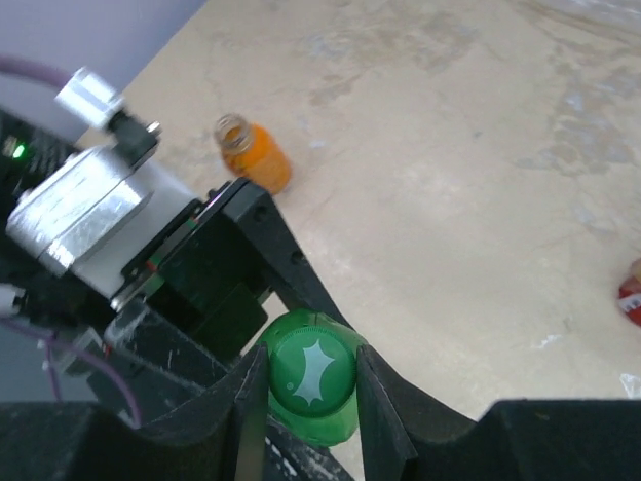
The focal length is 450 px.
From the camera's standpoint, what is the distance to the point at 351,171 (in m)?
0.545

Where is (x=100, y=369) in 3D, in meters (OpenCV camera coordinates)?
(-0.274, 0.161, 0.548)

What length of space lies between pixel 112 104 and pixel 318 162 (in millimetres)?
409

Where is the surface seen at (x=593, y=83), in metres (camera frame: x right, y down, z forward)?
(0.304, -0.174, 0.495)

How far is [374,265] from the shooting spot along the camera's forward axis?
50.3cm

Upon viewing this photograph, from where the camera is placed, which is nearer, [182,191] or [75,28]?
[182,191]

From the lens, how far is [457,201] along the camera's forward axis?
49.9 centimetres

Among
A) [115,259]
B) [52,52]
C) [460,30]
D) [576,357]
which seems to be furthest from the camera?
[52,52]

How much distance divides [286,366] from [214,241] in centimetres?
9.2

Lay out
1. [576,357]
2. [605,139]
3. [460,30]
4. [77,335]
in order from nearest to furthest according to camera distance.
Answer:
[576,357] < [605,139] < [77,335] < [460,30]

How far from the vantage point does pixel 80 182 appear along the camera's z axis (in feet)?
0.484

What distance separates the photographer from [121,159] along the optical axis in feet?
0.519

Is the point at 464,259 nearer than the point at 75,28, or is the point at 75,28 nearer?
the point at 464,259

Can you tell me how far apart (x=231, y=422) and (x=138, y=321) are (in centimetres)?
12.1

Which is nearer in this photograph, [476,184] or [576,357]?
[576,357]

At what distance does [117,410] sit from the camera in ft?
1.731

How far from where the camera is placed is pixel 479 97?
0.528 m

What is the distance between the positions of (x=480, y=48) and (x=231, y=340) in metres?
0.481

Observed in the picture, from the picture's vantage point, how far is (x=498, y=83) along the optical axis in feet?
1.726

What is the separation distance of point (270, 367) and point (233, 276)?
10.9cm

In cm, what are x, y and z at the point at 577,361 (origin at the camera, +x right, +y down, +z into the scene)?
(24.6, 11.6, 42.2)

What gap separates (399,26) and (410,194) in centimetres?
23.9

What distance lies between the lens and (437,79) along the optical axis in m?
0.549
